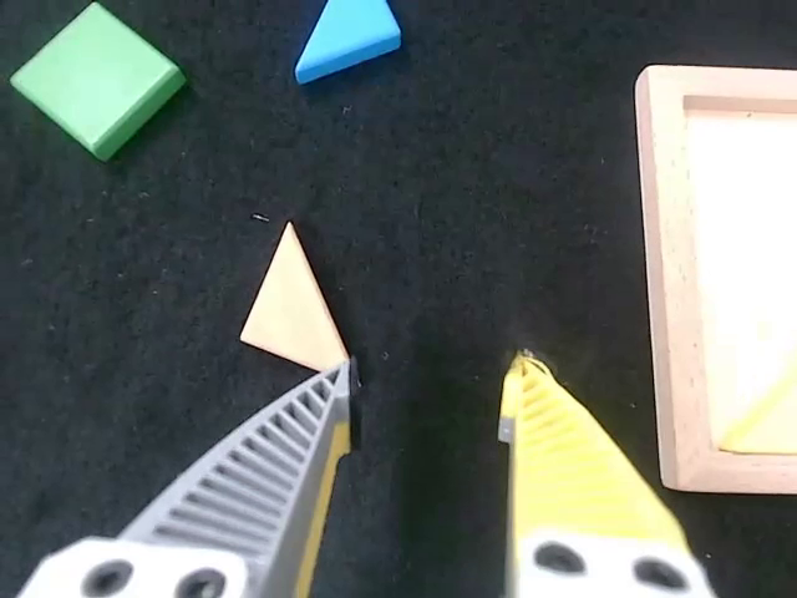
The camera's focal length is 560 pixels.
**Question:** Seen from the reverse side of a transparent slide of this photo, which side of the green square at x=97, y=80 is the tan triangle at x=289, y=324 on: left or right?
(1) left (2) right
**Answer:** 1

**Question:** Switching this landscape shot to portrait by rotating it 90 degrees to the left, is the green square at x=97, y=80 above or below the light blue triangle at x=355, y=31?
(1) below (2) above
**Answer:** 1

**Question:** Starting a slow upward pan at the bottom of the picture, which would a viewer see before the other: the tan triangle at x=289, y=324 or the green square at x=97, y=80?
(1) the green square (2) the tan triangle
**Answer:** 2

